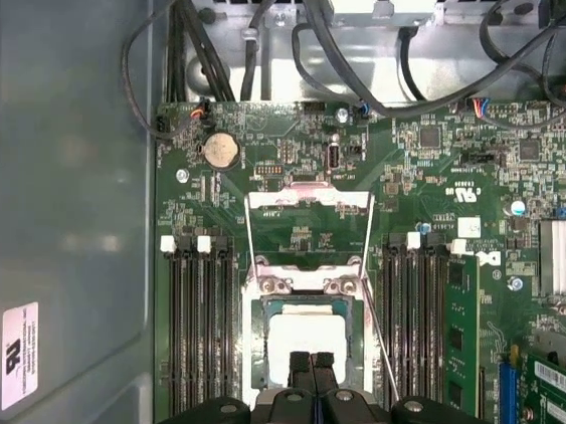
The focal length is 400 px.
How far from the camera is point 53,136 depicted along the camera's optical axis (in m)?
0.139

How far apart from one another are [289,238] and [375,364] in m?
0.088

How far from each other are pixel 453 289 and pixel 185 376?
0.524 feet

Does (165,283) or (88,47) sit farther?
(165,283)

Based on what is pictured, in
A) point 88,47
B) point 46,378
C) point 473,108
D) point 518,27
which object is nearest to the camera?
point 46,378

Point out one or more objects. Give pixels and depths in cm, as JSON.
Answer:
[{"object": "thin locking lever", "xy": [389, 373], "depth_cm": 22.7}, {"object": "cpu cover", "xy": [308, 199], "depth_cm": 23.4}]

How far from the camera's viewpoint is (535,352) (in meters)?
0.203

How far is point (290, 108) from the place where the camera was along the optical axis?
237 mm

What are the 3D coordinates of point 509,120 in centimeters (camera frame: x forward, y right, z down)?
(23.2, 13.3, -5.4)

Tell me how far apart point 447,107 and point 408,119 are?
0.024 m

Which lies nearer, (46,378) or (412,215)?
(46,378)

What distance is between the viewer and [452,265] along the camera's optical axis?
0.705 feet

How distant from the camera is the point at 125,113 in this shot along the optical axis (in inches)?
8.02

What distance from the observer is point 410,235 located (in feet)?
0.699

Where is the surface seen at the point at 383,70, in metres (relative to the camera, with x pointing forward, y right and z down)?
(0.249, 0.063, -0.088)

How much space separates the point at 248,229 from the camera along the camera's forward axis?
0.761ft

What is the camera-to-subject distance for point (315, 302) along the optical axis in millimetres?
226

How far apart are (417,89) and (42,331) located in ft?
0.729
